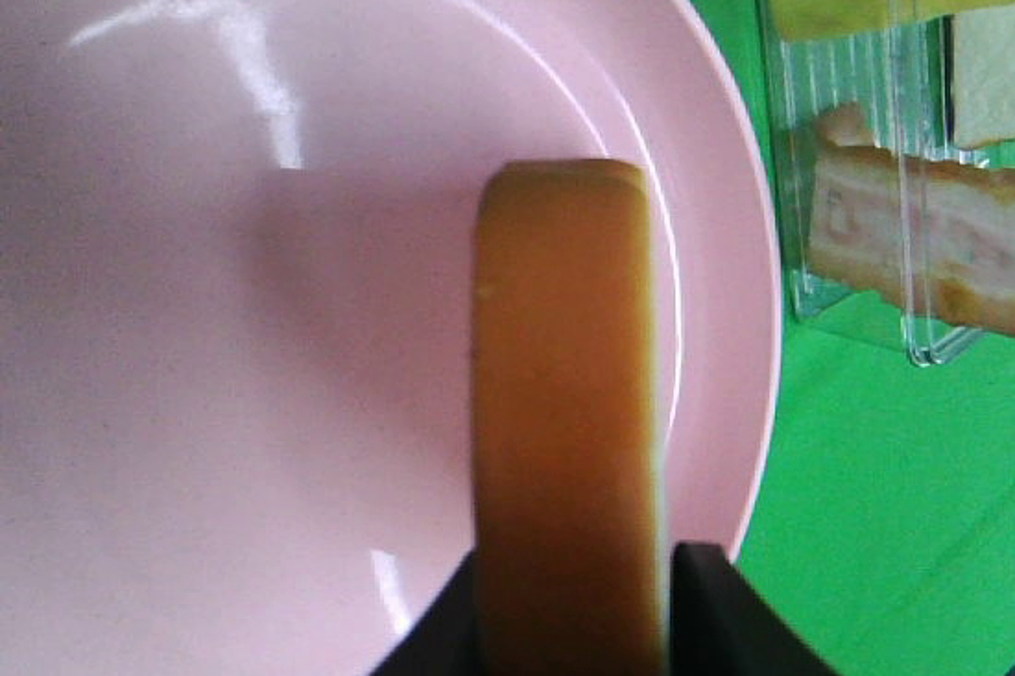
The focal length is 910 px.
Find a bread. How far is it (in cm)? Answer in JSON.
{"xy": [573, 558], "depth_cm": 8.5}
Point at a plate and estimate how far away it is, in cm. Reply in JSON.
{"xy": [248, 154], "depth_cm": 16.7}
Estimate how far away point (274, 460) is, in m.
0.181
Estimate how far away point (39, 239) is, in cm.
14.7
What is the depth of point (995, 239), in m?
0.232
